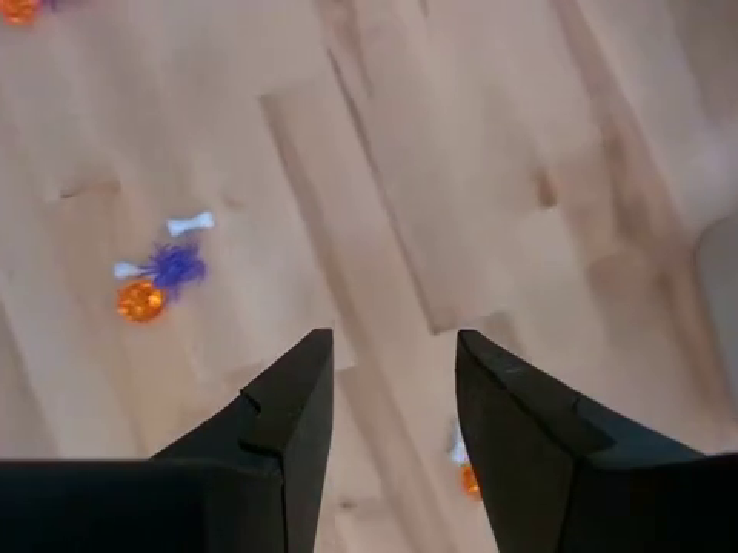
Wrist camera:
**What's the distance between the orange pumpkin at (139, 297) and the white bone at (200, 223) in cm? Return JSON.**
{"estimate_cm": 5.2}

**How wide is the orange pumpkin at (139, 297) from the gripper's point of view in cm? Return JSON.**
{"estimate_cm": 2.6}

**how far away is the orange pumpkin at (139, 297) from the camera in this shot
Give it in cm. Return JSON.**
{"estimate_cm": 27.0}

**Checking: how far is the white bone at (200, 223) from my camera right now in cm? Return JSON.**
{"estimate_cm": 27.1}

